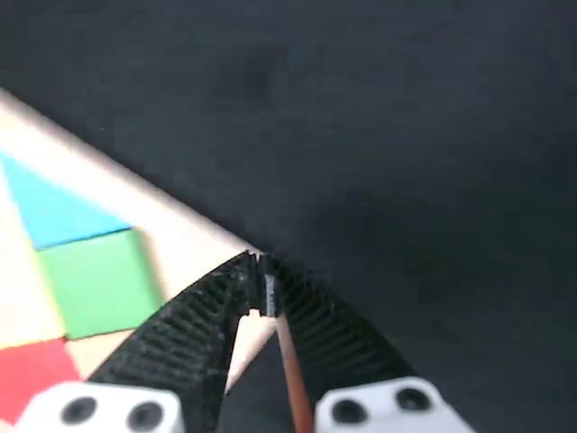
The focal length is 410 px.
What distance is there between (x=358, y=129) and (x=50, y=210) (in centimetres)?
10.5

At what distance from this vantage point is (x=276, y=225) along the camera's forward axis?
5.61 inches

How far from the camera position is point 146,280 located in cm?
14.4

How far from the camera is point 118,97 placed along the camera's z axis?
13.0 cm

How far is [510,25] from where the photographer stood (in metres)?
0.122

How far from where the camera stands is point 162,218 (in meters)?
0.140

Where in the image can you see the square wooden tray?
(194,239)

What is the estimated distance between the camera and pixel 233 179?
0.451ft

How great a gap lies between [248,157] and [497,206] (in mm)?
86

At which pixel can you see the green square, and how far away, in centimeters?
(91, 280), 14.4 centimeters

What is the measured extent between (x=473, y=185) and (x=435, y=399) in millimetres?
83

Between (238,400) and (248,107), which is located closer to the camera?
(248,107)

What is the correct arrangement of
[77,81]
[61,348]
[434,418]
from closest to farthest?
[434,418]
[77,81]
[61,348]

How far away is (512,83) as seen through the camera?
127 mm

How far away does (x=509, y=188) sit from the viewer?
138 mm

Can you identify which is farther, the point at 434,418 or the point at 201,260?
the point at 201,260

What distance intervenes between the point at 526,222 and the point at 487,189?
1.9cm

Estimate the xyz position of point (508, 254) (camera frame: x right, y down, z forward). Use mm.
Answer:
(80, 16, 145)

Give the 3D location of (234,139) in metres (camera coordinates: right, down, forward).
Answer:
(-0.016, -0.023, 0.133)
